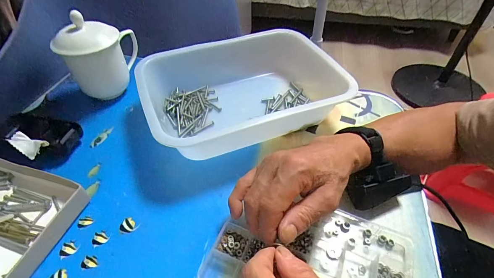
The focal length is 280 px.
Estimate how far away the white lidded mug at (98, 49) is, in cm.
44.5
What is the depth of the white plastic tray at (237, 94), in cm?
43.0
